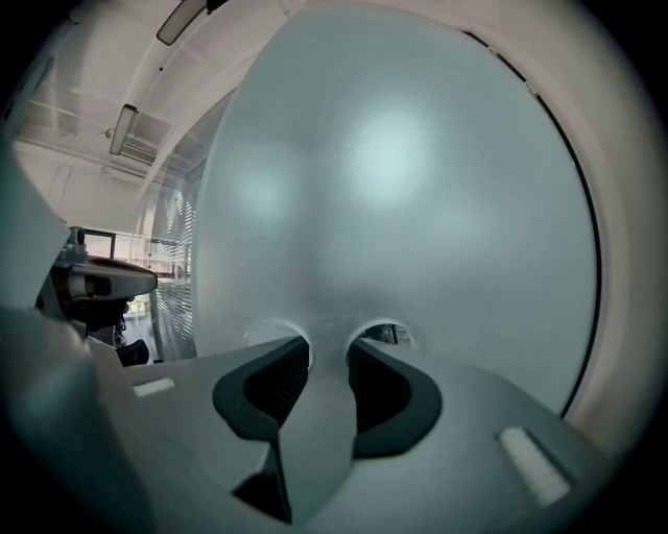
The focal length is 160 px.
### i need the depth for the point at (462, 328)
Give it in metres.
0.226 metres

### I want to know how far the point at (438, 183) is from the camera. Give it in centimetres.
27.7 centimetres

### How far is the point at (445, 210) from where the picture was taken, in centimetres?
25.4 centimetres

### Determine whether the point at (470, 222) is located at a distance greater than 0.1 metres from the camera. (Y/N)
Y

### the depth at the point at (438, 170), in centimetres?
27.8 centimetres

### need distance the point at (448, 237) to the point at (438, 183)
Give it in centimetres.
13.1 centimetres

